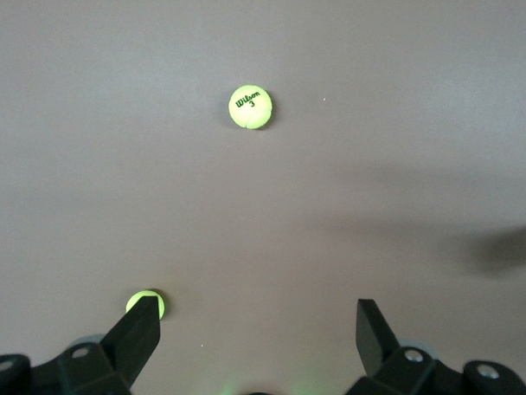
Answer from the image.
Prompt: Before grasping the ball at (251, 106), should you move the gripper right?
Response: Nope.

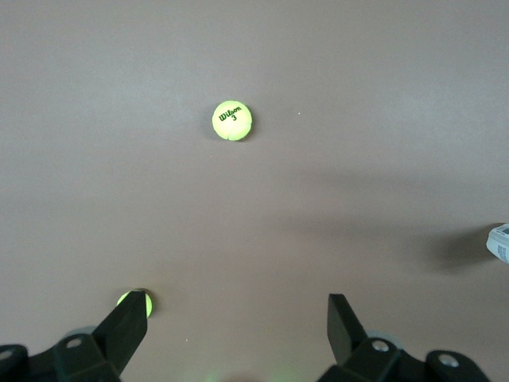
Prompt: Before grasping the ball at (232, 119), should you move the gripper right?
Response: Nope.

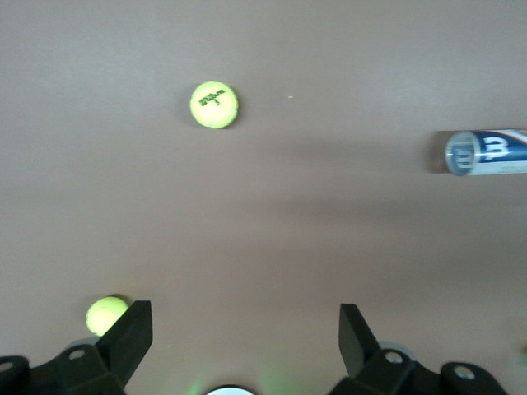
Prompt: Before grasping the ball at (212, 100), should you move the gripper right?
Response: Nope.

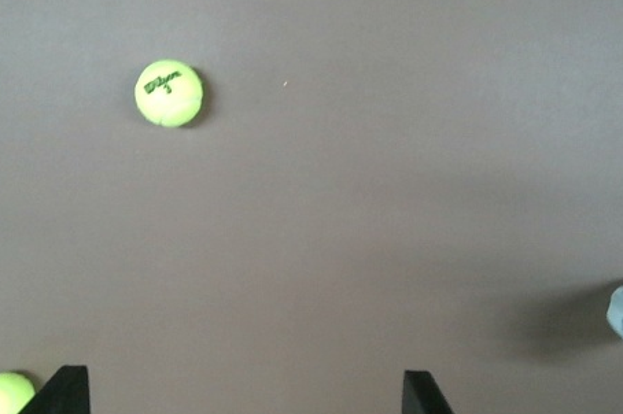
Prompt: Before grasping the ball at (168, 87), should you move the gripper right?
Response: Nope.

